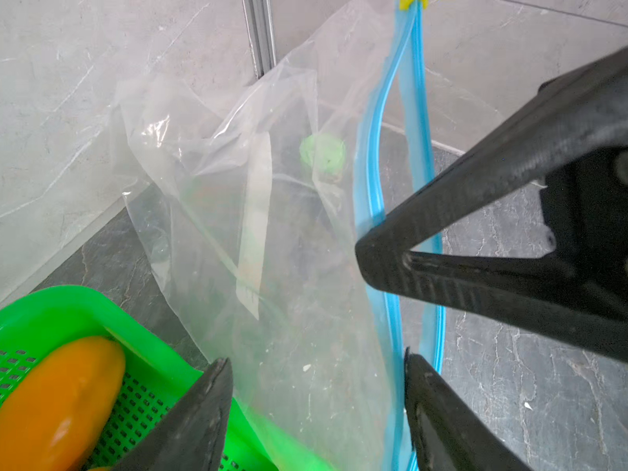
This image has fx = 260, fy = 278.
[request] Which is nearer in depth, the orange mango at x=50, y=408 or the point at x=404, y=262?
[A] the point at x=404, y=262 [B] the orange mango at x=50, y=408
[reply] A
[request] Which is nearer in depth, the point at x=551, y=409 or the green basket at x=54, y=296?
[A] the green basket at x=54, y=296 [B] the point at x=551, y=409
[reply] A
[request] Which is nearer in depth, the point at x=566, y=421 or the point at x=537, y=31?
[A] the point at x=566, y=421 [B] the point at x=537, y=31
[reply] A
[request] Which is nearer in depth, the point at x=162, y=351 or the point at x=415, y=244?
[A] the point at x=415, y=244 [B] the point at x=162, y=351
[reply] A
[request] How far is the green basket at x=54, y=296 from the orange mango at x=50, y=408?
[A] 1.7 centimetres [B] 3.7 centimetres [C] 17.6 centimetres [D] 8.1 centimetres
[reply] D
